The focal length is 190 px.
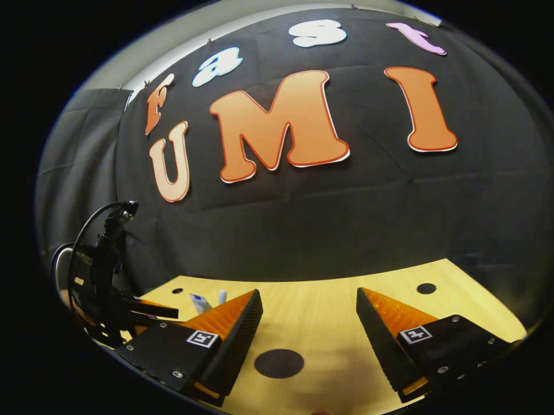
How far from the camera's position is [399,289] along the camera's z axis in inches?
12.90

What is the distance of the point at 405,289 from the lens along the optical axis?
0.319 m

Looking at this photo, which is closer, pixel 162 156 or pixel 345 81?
pixel 345 81

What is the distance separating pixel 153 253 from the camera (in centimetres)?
86.1

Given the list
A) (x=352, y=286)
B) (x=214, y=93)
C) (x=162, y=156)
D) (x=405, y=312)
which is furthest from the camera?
(x=162, y=156)

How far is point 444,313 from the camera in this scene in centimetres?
17.9

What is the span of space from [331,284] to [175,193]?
25.61 inches

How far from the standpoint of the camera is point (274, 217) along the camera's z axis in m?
0.513

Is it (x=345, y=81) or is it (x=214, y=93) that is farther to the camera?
(x=214, y=93)

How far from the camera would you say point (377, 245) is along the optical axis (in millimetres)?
429

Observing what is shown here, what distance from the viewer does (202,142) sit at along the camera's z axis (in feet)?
1.740

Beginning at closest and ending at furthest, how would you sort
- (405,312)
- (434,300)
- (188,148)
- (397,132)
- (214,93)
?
(405,312)
(434,300)
(397,132)
(214,93)
(188,148)

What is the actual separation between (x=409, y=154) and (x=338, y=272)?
1.362ft

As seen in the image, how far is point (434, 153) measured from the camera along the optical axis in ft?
1.005

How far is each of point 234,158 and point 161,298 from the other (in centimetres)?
60.0

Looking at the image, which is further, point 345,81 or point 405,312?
point 345,81

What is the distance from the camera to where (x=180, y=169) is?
0.596 m

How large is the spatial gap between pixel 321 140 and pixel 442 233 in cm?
42.8

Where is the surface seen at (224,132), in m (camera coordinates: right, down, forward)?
(-0.158, -0.246, 0.486)

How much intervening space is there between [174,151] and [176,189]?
160 millimetres

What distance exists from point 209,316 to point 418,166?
0.486 meters

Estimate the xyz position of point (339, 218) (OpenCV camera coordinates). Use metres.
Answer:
(0.155, 0.030, 0.448)

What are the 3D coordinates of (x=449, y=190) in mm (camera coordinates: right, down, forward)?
(423, -55, 312)
